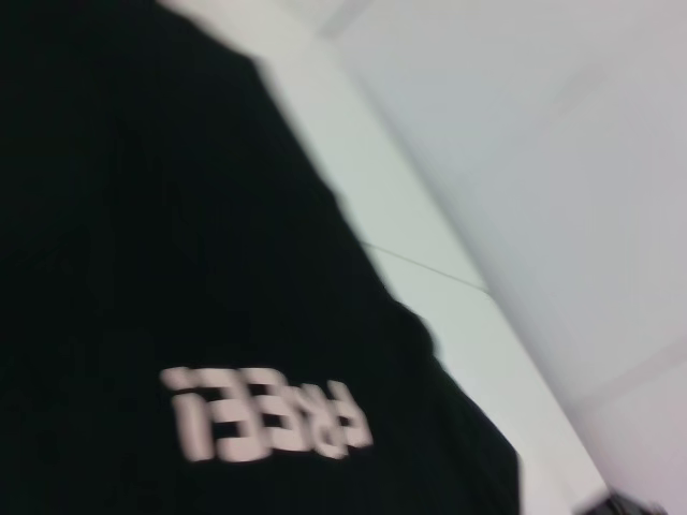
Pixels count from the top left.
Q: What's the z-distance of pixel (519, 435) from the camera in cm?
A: The camera is 69 centimeters from pixel (519, 435).
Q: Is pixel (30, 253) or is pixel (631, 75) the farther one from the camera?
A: That's pixel (631, 75).
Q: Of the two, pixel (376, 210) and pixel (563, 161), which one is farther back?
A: Pixel (563, 161) sits farther back.
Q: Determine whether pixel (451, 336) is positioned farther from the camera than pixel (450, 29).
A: nope
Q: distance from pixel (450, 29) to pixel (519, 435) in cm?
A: It's about 63 centimeters.
